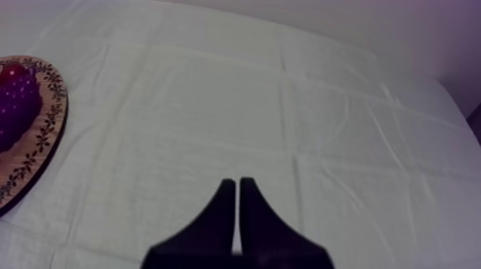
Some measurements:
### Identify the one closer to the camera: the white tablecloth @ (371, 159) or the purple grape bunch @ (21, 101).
the purple grape bunch

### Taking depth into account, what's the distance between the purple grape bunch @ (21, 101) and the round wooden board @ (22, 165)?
about 7.9 centimetres

